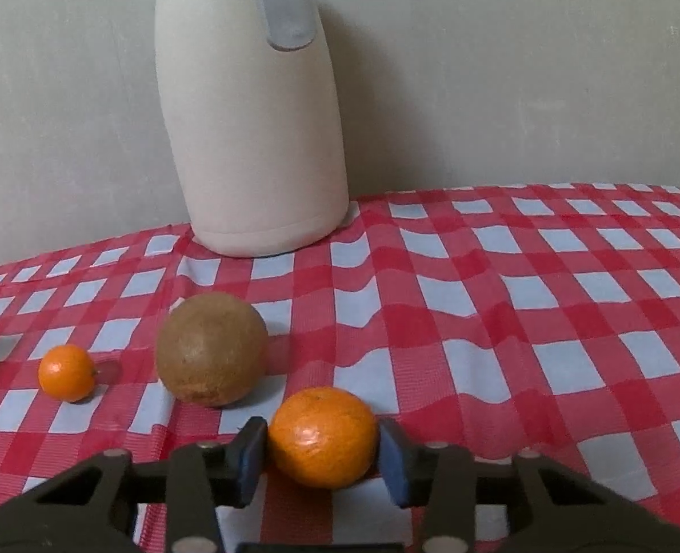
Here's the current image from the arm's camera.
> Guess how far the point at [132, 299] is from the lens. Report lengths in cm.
Maybe 27.1 cm.
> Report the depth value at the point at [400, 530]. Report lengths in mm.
Its depth is about 119 mm.
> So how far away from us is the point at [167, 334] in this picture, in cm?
I'd say 17.6 cm.
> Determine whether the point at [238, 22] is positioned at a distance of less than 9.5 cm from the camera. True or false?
false
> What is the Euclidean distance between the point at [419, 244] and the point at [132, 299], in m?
Somewhere around 0.200 m.
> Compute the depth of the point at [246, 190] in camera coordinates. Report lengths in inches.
Depth: 10.6 in.
